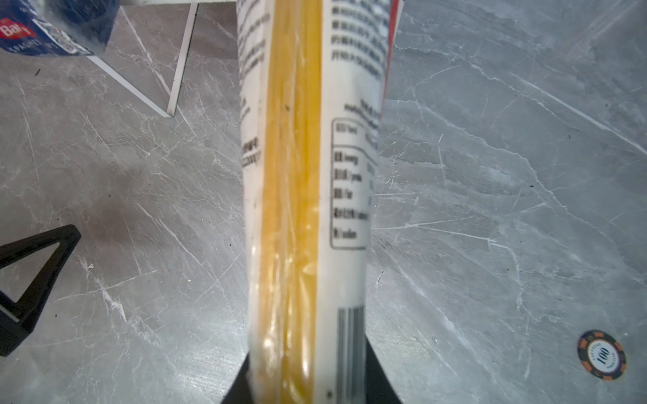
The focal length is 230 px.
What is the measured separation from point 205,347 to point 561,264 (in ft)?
1.326

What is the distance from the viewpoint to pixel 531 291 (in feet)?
0.797

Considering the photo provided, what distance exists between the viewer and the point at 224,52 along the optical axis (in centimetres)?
34.7

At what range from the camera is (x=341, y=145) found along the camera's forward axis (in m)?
0.059

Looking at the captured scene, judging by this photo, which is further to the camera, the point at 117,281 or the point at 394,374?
the point at 117,281

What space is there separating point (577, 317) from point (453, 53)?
12.67 inches

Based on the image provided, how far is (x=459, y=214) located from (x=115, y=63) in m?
0.544

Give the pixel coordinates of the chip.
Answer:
[602, 356]

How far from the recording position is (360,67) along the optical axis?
0.201 feet

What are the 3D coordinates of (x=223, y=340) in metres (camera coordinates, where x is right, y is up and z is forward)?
(-0.106, -0.156, 0.260)

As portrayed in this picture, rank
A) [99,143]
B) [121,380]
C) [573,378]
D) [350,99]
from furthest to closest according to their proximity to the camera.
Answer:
[99,143]
[121,380]
[573,378]
[350,99]

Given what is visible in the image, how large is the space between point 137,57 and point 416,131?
43.8cm

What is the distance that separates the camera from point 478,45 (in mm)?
311

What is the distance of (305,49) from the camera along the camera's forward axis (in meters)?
0.061

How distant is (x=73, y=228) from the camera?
0.205 m

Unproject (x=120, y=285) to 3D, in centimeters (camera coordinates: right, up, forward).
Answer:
(-24.6, -10.6, 28.5)

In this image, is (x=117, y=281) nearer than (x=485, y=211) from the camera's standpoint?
No

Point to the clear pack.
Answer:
(349,186)

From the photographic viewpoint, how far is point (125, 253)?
29.3 cm
